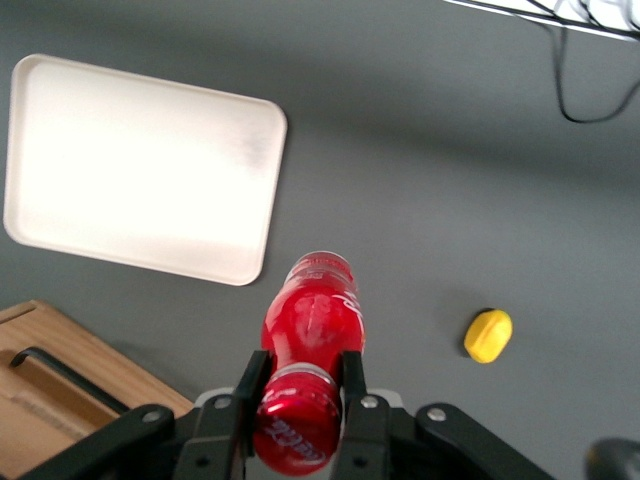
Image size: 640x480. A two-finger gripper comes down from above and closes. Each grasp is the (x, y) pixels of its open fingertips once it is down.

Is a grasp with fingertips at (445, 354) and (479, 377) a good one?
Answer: No

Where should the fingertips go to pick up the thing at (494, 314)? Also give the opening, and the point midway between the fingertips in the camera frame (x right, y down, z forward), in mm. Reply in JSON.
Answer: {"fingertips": [[462, 351], [503, 307]], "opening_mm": 90, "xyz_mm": [236, 133, 573]}

